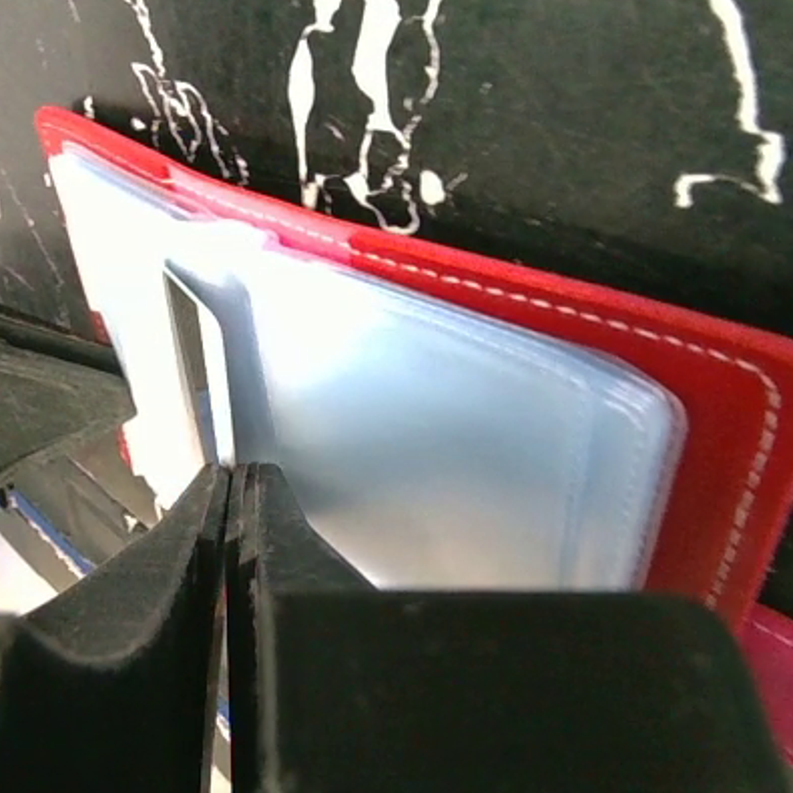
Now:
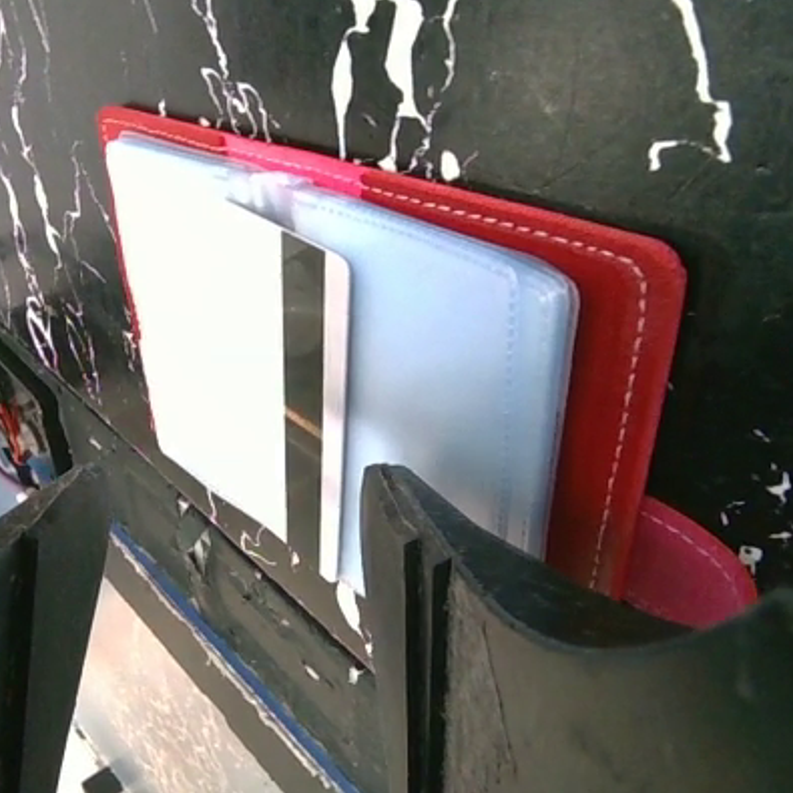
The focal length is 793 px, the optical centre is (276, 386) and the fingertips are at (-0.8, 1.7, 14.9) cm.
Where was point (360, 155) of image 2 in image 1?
[323, 170]
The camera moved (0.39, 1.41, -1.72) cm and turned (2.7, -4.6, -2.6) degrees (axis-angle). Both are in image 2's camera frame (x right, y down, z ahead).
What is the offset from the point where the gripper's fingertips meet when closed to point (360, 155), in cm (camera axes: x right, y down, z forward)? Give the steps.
Same point in image 1: (323, 170)
Lens distortion: small
Corrected for the turn = (323, 170) rotated by (-2.7, 4.6, 2.6) degrees = (395, 212)
Parallax in y = 212 − 155 = 57 px
Pixels from centre = 212 − 386 = -174 px
Depth = (focal length × move down − pixels from centre × move ahead) / parallax = (793 × 1.41 − (-174) × (-1.72)) / 57 = (1118.13 − 299.28) / 57 = 818.85 / 57 = 14.4 cm
Right of the camera = (x − centre x) × depth / focal length = (360 − 276) × 14.4 / 793 = 1.5 cm
Down from the camera = (y − centre y) × depth / focal length = (155 − 386) × 14.4 / 793 = -4.2 cm
From the fingertips = (right, down, depth) − fingertips = (1.5, -4.2, 14.4) − (-0.8, 1.7, 14.9) = (2.3, -5.9, -0.5) cm
Between the fingers? no
